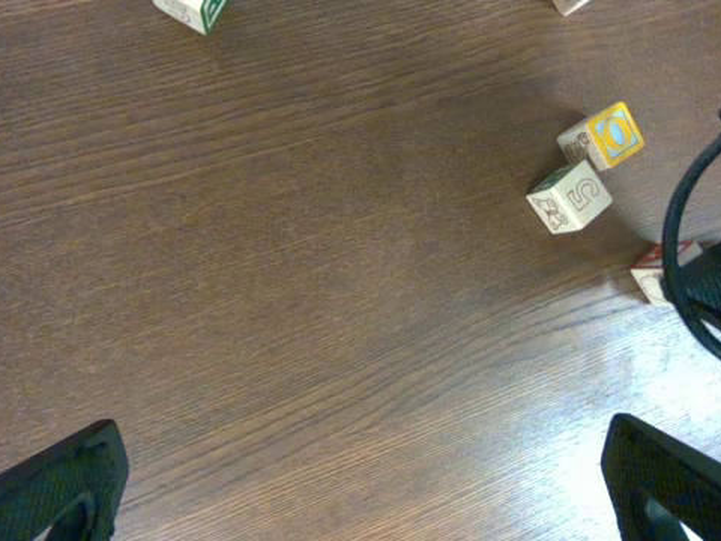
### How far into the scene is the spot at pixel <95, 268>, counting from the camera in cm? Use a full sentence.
From the viewpoint of this photo, the spot at pixel <95, 268> is 26.3 cm away.

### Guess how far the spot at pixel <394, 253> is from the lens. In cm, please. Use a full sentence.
From the viewpoint of this photo, the spot at pixel <394, 253> is 29.1 cm away.

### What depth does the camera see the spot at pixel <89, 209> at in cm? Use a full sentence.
The camera sees the spot at pixel <89, 209> at a depth of 26.3 cm.

